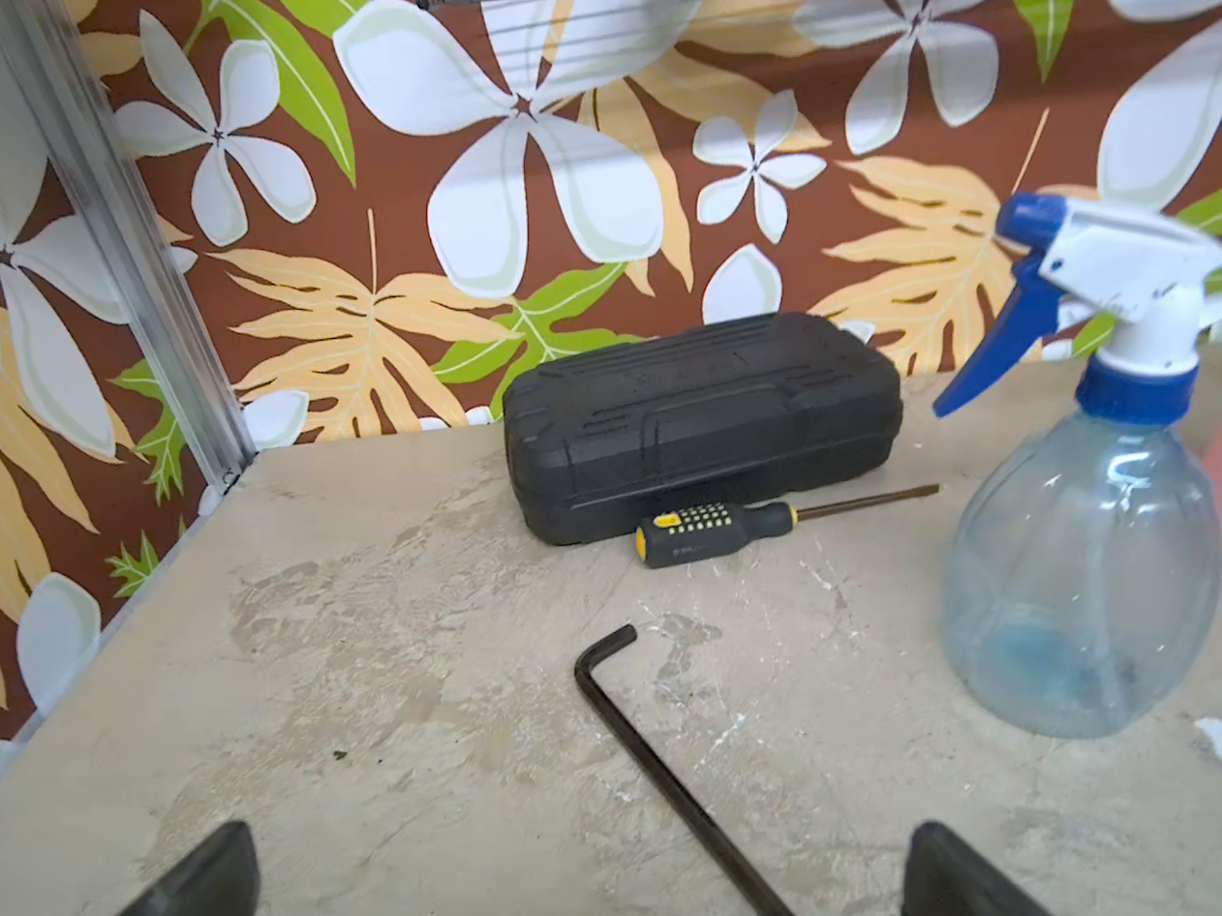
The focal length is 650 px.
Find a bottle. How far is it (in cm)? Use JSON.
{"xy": [1085, 559], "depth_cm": 23.0}
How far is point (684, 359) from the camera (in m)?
0.44
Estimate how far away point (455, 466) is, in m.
0.51
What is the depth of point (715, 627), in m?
0.34
